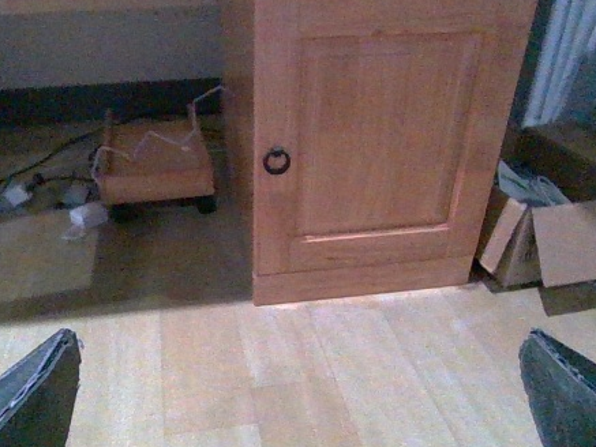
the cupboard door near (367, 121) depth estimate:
0.833 metres
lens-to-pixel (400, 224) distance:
0.936 metres
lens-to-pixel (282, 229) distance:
0.893 metres
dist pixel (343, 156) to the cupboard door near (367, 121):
0.063 metres
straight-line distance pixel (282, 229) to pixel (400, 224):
0.201 metres
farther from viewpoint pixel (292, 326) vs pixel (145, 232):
Pixel (145, 232)
